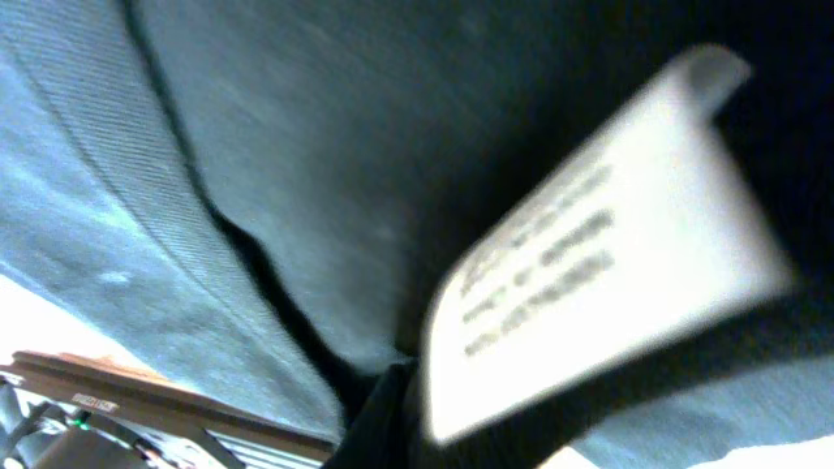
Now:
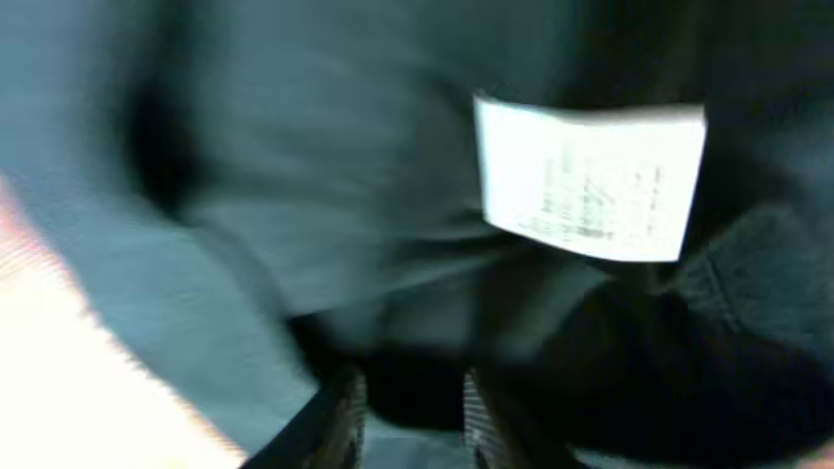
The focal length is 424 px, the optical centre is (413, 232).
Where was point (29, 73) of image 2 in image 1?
out of view
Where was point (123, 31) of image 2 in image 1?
out of view
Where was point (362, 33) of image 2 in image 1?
out of view
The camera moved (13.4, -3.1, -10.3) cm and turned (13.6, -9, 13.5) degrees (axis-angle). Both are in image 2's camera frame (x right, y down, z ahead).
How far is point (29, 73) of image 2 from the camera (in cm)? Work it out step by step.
Match in image 1: out of view, so can't triangulate
Depth: about 14.4 cm
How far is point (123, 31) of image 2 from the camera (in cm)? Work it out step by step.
Match in image 1: out of view, so can't triangulate
Depth: about 12.9 cm
